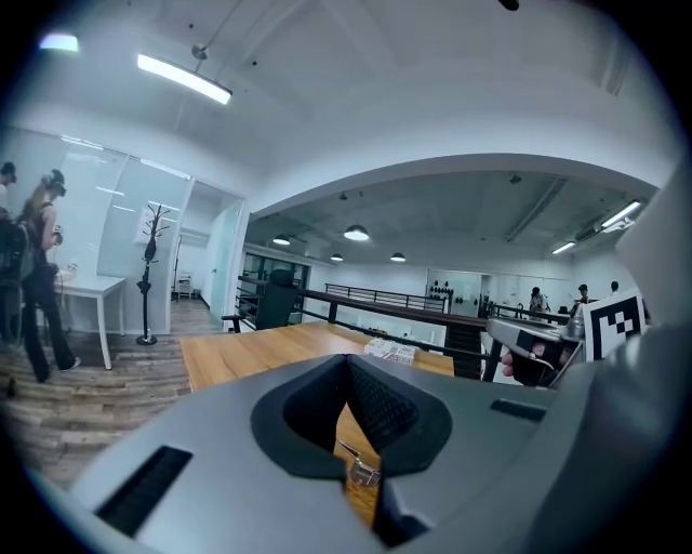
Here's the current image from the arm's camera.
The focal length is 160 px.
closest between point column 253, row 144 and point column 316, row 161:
point column 316, row 161
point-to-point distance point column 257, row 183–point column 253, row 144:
0.87m
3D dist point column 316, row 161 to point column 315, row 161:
0.03m
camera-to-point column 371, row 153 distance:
1.49m
